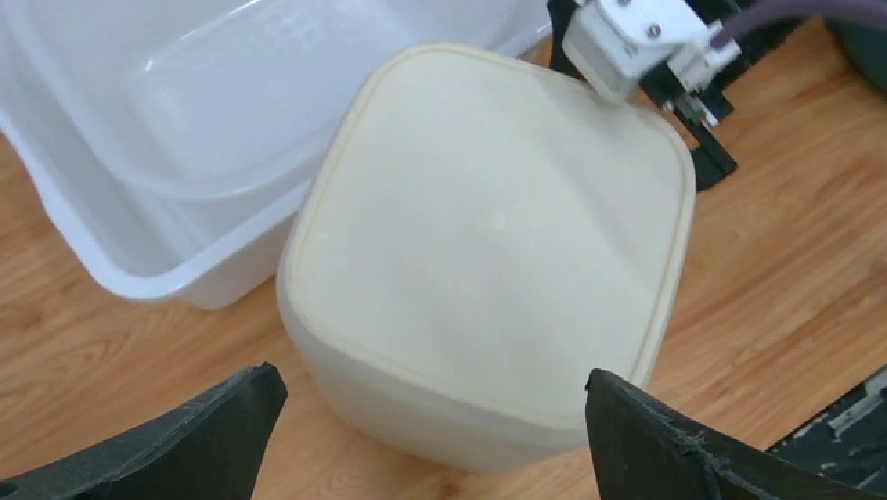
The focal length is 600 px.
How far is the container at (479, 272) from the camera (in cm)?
26.8
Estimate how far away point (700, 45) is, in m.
0.25
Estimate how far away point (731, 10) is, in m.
0.30
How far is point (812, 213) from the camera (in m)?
0.58
